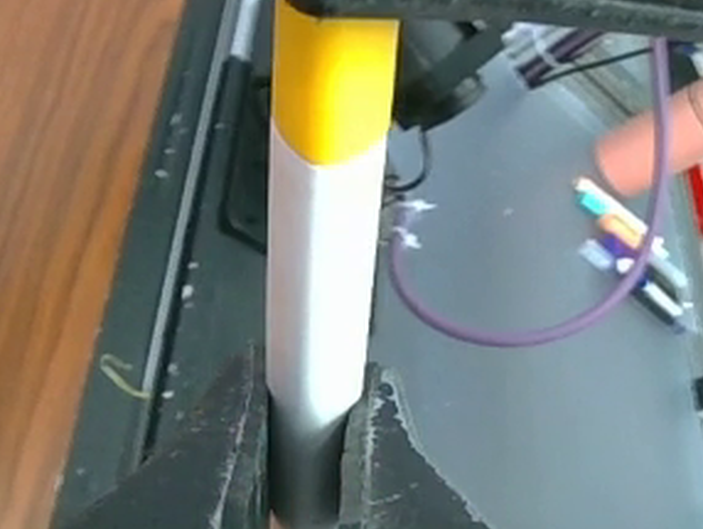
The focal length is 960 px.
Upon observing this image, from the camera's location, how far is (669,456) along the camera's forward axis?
75.4cm

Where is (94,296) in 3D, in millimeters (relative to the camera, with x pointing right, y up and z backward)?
(-115, -14, -431)

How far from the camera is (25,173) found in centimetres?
43.2

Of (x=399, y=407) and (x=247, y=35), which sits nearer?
(x=399, y=407)

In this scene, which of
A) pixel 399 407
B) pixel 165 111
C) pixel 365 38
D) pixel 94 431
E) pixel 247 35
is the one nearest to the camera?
pixel 365 38

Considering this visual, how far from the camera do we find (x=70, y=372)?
406mm

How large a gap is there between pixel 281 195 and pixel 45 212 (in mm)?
345

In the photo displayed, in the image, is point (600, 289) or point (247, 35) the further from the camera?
point (600, 289)

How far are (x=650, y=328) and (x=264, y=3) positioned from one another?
43.9cm

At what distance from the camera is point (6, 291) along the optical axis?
1.310ft

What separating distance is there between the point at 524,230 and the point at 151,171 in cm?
34.6

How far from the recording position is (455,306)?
628 mm

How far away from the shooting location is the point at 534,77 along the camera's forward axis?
33.73 inches

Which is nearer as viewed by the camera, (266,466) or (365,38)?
(365,38)

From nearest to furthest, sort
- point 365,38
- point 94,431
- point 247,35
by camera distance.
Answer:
point 365,38 → point 94,431 → point 247,35

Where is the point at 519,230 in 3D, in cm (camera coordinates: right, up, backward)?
(12.9, 2.7, -73.4)

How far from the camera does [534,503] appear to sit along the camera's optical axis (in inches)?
23.49

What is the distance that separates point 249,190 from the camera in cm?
53.1

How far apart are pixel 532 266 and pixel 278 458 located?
611mm

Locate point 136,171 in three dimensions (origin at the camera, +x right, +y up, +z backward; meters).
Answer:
(-0.108, 0.047, -0.482)

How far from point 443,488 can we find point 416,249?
52.7 centimetres

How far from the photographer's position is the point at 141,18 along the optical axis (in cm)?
53.3

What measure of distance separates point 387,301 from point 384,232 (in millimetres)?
46
